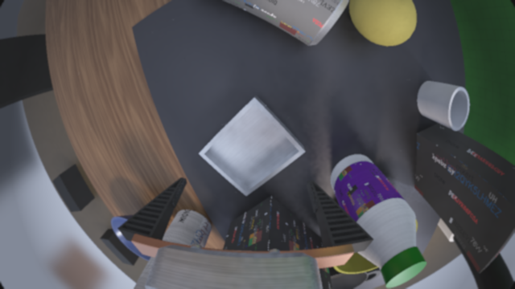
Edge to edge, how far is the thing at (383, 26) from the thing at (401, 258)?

11 centimetres.

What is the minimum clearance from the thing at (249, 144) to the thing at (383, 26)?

10 centimetres.

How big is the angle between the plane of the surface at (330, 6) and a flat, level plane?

5 degrees.

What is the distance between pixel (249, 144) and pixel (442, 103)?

19 centimetres.

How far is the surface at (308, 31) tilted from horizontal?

58 degrees.

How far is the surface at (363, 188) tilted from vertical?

0 degrees.

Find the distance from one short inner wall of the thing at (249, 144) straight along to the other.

7 centimetres.

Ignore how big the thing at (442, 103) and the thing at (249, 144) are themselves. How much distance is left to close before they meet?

14 centimetres.

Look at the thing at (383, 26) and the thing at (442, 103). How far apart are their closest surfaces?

6 centimetres.

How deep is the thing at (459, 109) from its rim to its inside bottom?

4 centimetres.

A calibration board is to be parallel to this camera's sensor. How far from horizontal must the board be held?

23 degrees.

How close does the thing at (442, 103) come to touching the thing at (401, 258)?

8 centimetres.

